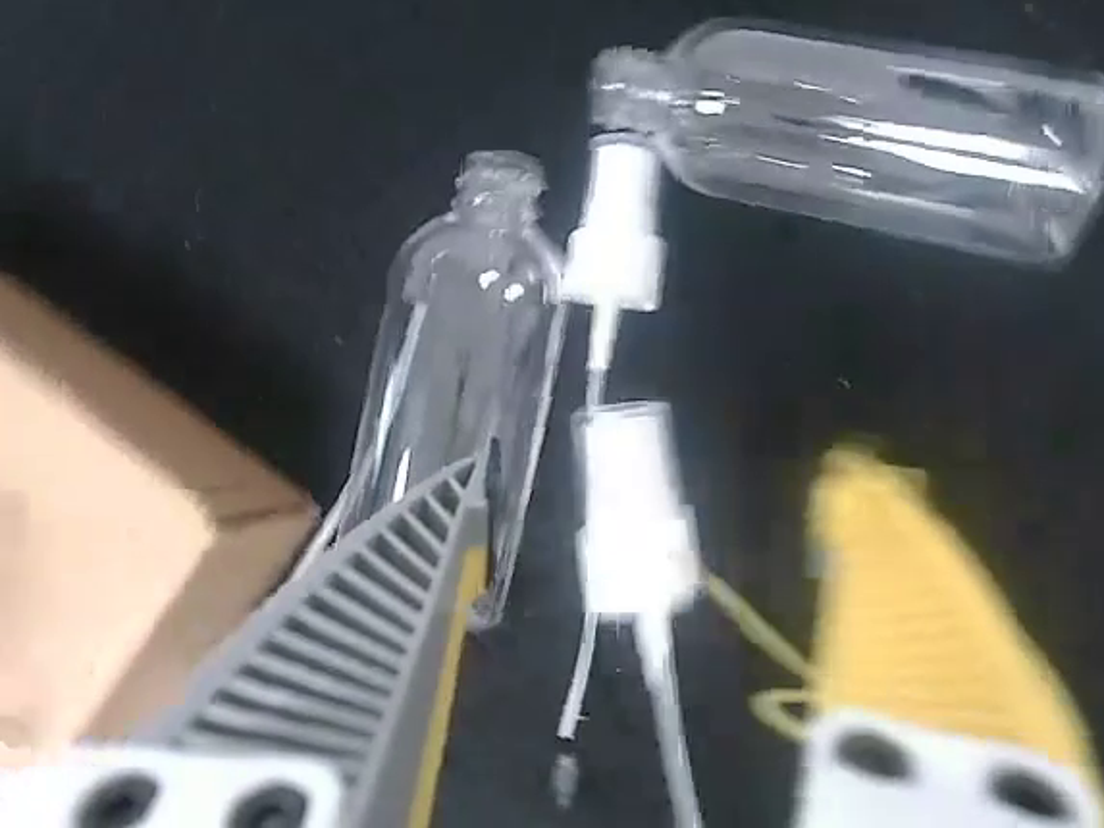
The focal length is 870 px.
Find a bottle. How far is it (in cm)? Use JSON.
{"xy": [473, 322], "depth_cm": 23.8}
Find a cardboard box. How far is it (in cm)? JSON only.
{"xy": [147, 530], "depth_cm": 19.5}
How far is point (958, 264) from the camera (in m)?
0.226
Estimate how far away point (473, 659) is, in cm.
23.4
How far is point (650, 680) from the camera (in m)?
0.224
